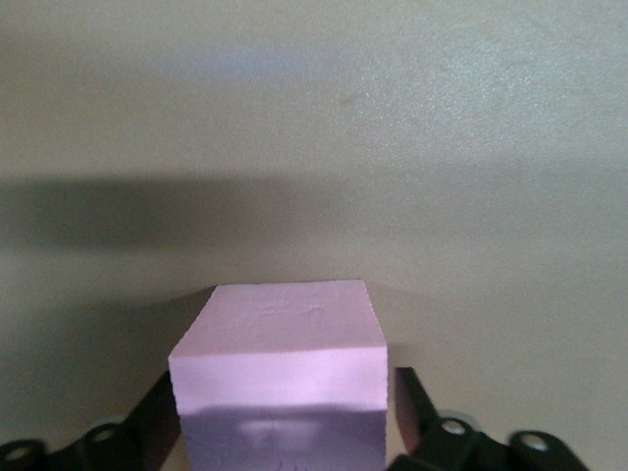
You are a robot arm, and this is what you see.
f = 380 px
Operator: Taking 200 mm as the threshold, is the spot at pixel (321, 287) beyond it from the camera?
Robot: No
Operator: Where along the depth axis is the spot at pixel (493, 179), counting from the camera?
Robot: Looking through the camera, the spot at pixel (493, 179) is about 157 mm away.
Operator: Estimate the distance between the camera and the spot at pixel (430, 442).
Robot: From where the picture was taken, the spot at pixel (430, 442) is about 100 mm away.
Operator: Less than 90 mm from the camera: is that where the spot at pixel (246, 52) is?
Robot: No
